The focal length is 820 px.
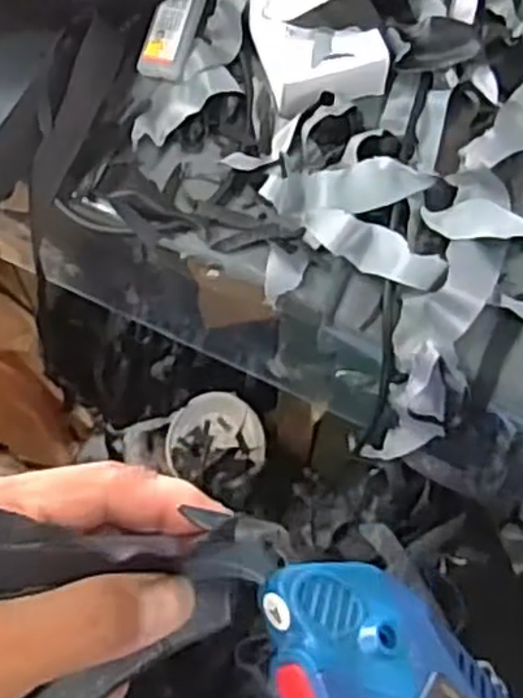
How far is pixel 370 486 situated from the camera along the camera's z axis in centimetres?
57.9

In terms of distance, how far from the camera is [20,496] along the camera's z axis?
23.9cm

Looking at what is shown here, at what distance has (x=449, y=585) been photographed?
1.667 ft

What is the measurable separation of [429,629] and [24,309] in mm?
848

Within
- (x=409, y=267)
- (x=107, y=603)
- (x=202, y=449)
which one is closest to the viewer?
(x=107, y=603)

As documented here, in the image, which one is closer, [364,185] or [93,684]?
[93,684]

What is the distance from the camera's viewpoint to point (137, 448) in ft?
3.402

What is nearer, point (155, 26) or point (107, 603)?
point (107, 603)

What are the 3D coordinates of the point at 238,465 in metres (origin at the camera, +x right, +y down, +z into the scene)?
(-0.027, 0.124, 0.967)

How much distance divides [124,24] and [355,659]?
37.2 centimetres

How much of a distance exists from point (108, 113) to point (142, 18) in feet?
0.209

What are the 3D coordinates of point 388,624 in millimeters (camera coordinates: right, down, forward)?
(35, 73, 243)

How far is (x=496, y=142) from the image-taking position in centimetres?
44.3

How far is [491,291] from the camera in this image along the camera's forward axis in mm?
407

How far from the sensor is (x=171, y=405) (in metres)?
1.048

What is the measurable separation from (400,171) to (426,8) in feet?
0.394

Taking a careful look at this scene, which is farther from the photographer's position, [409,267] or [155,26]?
[155,26]

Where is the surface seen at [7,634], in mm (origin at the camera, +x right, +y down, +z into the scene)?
(-64, 70, 220)

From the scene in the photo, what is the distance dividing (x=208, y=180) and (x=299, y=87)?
7.2cm

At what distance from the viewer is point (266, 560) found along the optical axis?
25.1 centimetres

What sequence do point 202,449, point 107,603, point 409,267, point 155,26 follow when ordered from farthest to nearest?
point 202,449 > point 155,26 > point 409,267 > point 107,603

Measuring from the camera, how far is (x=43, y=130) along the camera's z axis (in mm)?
431

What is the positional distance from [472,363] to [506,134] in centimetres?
13.2
